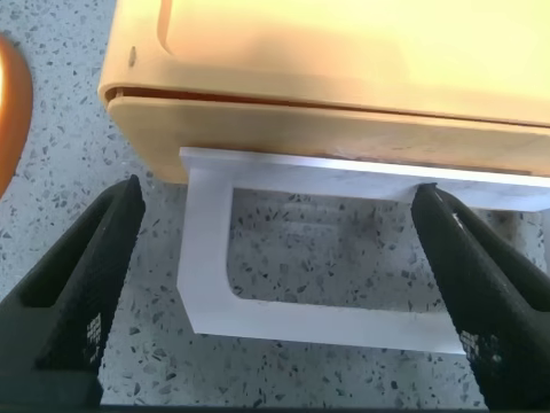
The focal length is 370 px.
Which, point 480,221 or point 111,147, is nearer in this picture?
point 480,221

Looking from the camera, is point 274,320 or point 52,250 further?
point 274,320

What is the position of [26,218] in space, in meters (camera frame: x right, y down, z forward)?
(-0.109, 0.005, 0.155)

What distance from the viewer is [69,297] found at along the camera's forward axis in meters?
0.077

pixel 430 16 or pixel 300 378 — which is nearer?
pixel 430 16

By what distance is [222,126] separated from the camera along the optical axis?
0.102 m

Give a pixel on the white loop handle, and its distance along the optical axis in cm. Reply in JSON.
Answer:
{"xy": [321, 324], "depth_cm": 11.6}

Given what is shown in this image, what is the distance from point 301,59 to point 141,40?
0.139 ft

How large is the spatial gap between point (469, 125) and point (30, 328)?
0.362 feet

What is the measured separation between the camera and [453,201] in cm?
11.2

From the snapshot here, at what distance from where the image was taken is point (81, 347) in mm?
79

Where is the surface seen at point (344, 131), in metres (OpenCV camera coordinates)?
(0.018, -0.020, 0.102)

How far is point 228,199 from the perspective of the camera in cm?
12.3

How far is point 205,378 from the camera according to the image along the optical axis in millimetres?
147

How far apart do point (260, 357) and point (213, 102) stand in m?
0.106

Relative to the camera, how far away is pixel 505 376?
8.1cm

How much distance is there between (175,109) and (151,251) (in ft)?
0.268

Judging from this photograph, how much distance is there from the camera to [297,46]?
10.0 cm
